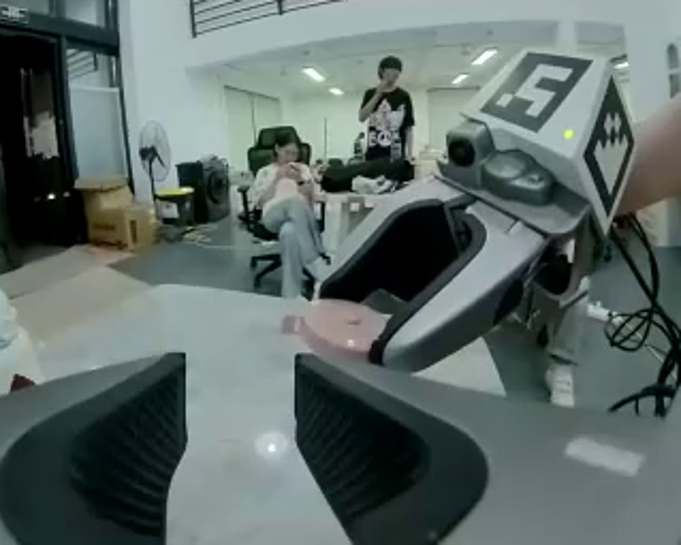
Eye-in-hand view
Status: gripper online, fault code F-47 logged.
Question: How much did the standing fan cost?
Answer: I can't tell the fan's price from the photo.

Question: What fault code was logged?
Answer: The logged fault code is F-47.

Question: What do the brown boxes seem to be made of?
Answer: Cardboard

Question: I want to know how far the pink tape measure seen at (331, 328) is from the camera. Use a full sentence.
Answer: From the viewpoint of this photo, the pink tape measure seen at (331, 328) is 17 centimeters away.

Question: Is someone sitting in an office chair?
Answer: Yes, someone is.

